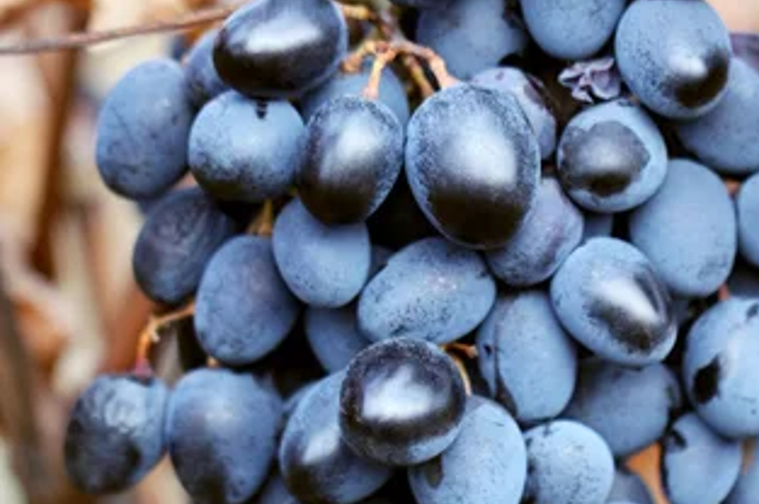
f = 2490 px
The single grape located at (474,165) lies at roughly 33 cm from the camera.
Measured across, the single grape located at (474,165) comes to 2 cm.
